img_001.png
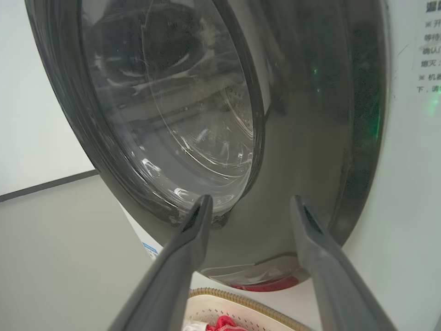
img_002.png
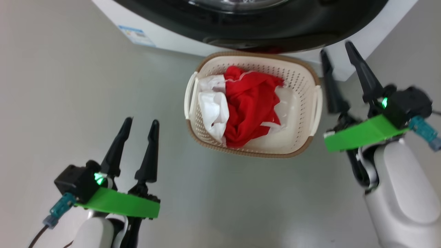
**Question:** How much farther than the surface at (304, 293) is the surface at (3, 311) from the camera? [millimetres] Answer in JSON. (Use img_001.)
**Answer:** {"result_mm": 389}

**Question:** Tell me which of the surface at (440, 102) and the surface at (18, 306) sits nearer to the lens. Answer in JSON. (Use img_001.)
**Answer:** {"result": "surface at (440, 102)"}

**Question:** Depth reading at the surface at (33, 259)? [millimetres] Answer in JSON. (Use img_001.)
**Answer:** {"result_mm": 842}

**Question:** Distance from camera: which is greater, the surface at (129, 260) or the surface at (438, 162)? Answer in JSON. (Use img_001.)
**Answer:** {"result": "surface at (129, 260)"}

